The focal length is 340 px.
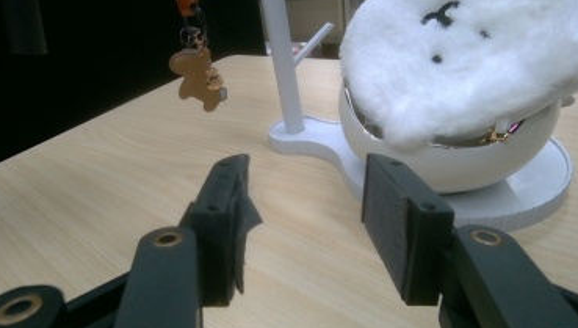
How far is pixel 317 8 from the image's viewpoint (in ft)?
5.906

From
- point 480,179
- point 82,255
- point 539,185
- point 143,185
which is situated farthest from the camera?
point 143,185

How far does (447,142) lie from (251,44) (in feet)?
4.523

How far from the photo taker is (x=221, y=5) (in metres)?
1.275

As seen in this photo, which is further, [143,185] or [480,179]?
[143,185]

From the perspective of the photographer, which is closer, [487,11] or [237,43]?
[487,11]

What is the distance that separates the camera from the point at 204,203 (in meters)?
0.074

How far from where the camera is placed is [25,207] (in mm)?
333

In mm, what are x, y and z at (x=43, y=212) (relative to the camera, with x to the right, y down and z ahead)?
(-242, 48, 324)

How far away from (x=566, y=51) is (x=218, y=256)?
0.594 feet

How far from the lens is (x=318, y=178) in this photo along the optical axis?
0.306 metres

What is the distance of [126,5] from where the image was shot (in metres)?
0.871

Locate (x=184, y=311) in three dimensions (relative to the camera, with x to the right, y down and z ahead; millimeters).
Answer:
(-16, 22, 51)

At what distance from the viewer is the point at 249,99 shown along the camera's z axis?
0.483 metres

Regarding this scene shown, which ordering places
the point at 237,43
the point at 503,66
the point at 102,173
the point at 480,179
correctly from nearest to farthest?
the point at 503,66 → the point at 480,179 → the point at 102,173 → the point at 237,43

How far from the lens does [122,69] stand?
2.980 feet

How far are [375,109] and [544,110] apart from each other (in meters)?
0.088

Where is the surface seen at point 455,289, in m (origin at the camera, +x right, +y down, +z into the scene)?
(0.033, 0.025, 0.069)

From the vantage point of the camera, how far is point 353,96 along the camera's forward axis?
23.0 centimetres

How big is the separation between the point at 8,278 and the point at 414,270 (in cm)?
31.1

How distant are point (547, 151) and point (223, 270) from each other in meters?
0.297

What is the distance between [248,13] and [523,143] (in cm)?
137.9

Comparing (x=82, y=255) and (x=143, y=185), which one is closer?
(x=82, y=255)
